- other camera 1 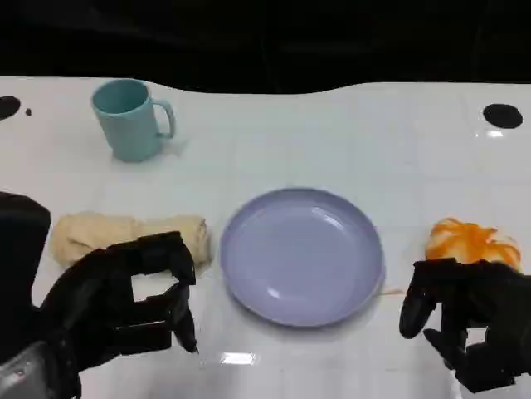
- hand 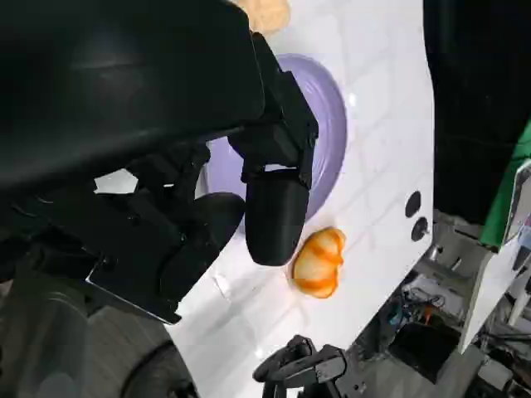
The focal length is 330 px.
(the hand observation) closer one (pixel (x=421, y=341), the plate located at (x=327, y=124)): plate located at (x=327, y=124)
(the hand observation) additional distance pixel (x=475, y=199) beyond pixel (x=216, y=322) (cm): 51
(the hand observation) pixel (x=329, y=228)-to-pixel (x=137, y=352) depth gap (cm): 64
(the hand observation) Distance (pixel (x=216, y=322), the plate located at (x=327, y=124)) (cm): 28
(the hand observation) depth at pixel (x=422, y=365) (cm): 223
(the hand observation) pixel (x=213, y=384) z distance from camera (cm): 43
